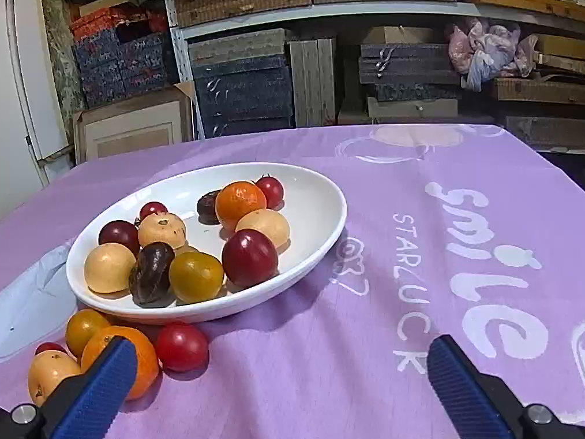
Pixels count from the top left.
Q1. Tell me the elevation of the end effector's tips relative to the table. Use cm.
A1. ~7.4 cm

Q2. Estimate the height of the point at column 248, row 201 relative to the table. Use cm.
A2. ~4.3 cm

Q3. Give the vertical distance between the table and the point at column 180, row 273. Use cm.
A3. ~4.0 cm

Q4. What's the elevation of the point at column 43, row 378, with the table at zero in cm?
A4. ~3.5 cm

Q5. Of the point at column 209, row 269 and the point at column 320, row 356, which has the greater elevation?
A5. the point at column 209, row 269

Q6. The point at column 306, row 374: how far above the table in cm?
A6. ~0.0 cm

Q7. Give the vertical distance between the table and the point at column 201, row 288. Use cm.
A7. ~3.0 cm

